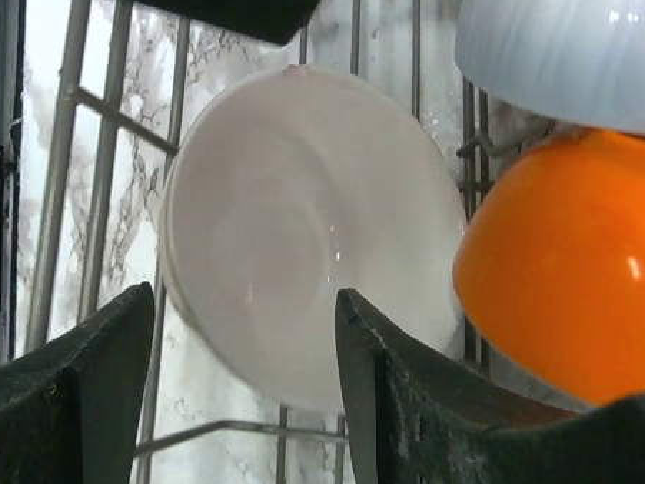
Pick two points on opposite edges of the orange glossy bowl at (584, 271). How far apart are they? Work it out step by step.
Physical size ≈ 7.1 cm
Edge pixels: (584, 131), (584, 400)
Size in the image = 400 - 131 = 269 px
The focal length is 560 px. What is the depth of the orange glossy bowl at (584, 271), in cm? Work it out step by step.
Depth = focal length × physical size / size in the image = 560 × 7.1 / 269 = 14.8 cm
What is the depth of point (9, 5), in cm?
40.5
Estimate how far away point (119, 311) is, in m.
0.122
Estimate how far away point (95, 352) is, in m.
0.099
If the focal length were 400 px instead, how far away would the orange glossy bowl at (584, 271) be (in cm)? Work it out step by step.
Depth = focal length × physical size / size in the image = 400 × 7.1 / 269 = 10.6 cm
